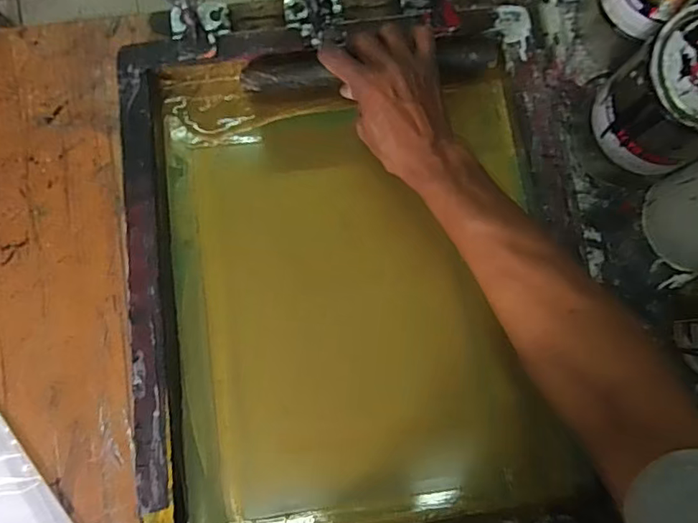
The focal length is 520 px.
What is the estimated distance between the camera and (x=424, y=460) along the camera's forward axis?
1.507ft

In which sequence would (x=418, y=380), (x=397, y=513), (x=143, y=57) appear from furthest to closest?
(x=143, y=57) → (x=418, y=380) → (x=397, y=513)

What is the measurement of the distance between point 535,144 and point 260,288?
0.295 metres

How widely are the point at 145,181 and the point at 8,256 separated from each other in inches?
6.99

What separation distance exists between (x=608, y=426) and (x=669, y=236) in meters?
0.298

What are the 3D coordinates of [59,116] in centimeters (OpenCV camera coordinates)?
(-29.7, -14.7, 56.5)

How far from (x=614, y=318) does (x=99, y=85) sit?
542 mm

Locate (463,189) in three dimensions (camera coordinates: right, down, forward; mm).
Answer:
(91, -54, 410)

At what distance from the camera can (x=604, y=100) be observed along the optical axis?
49.0 centimetres

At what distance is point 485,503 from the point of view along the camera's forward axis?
43.4 centimetres

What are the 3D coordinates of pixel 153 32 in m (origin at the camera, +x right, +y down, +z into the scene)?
(-0.205, -0.239, 0.581)

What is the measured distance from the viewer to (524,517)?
401mm

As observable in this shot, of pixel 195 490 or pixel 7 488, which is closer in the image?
pixel 195 490

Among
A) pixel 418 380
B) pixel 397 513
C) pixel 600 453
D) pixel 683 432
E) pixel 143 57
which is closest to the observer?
pixel 683 432

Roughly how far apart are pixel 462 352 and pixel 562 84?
0.317 m

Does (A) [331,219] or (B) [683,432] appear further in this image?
(A) [331,219]

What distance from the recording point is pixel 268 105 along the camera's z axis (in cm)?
55.6

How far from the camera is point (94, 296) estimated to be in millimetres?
534

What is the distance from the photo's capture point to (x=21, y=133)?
1.851ft

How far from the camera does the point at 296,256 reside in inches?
20.12

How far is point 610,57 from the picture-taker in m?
0.564

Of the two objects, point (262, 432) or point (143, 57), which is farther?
point (143, 57)

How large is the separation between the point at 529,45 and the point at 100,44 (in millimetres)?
445
